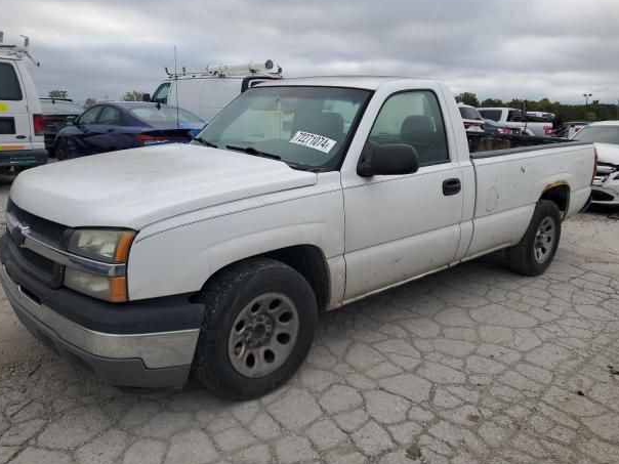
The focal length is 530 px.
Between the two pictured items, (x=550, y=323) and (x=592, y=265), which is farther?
(x=592, y=265)

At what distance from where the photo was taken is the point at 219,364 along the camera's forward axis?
277cm

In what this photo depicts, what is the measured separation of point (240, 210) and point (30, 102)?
7353mm

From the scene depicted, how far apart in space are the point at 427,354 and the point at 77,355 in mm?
2237

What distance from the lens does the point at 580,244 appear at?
6.72 m

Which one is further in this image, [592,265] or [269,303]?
[592,265]

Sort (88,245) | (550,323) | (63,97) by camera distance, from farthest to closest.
(63,97) → (550,323) → (88,245)

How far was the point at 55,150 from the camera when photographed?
38.1ft

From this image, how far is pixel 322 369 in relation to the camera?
3.42 meters

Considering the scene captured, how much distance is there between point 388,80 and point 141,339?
2.44 metres

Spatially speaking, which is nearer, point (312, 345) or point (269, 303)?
point (269, 303)

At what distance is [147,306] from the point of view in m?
2.54

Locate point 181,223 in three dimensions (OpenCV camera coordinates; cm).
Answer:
(-61, -4, 254)

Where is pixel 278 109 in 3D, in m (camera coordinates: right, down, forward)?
(-0.23, -0.91, 3.89)

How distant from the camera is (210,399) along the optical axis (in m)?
3.05

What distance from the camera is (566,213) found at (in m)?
5.47

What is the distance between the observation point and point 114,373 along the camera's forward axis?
8.28ft

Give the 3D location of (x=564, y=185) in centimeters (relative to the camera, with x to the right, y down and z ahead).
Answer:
(256, -46, 530)

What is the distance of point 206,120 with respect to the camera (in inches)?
451

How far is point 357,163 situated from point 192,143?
142 cm

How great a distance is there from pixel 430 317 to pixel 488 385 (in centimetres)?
105

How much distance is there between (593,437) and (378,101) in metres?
2.36

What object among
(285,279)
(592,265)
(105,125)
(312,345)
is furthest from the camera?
(105,125)
